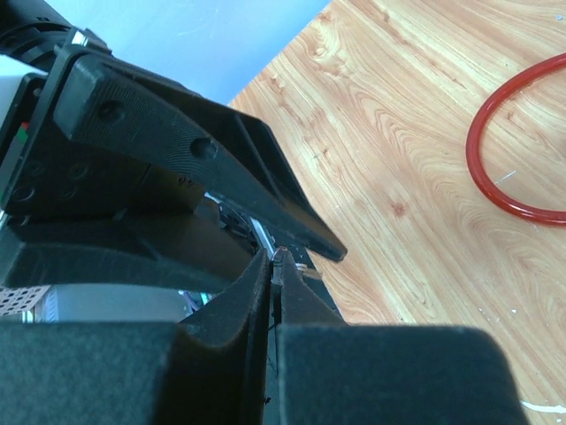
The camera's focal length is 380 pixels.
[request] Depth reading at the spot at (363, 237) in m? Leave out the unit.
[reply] 0.419
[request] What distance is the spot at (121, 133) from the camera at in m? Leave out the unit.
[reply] 0.116
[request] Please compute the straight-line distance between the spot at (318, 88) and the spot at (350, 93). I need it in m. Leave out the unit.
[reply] 0.055
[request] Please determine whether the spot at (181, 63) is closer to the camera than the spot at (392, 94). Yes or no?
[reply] No.
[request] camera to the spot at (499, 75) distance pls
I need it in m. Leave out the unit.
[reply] 0.387
